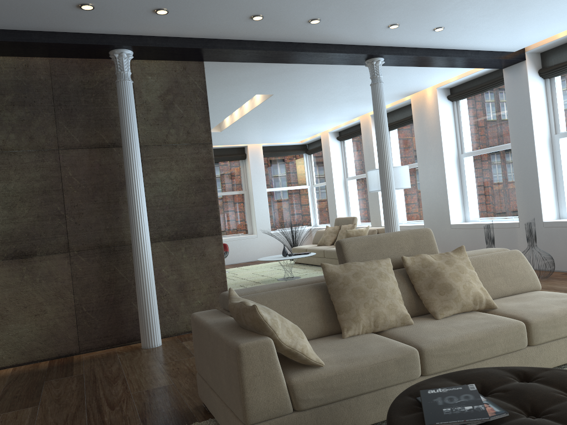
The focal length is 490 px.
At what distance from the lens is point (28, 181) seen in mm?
4659

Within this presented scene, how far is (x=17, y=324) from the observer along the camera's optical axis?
4.58 meters

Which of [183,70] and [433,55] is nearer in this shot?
[183,70]

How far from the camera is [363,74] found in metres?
6.98

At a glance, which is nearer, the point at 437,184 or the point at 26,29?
the point at 26,29

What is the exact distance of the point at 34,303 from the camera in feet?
15.2

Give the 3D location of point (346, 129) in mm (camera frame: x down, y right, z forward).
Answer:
(-1967, 1507, 11670)

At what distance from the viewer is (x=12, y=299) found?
15.0ft

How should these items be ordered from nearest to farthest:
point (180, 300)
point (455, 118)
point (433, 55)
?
point (180, 300), point (433, 55), point (455, 118)

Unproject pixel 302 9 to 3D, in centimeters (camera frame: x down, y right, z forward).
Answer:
(-186, 17, 450)

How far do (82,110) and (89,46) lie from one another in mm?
650

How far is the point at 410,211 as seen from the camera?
9.83 meters

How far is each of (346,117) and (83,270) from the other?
22.2ft

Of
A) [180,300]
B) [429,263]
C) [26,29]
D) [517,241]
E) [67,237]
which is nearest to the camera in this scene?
[429,263]

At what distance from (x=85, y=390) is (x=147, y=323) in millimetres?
1124

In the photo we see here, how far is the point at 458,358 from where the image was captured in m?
2.70

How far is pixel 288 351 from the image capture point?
237 centimetres

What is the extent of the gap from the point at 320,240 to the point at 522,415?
28.3 feet

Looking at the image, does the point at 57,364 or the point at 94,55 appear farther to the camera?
the point at 94,55

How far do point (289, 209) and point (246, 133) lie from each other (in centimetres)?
324

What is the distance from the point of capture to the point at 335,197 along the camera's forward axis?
11.9 m

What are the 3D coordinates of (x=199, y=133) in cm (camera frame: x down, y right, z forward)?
(-86, -91, 532)

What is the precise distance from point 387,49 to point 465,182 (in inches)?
137
